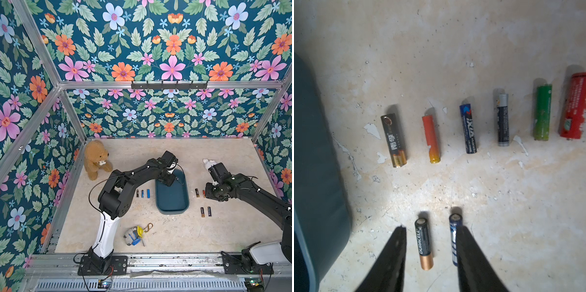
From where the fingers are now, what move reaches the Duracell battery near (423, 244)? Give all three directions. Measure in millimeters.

5 left, 73 down and 45 forward

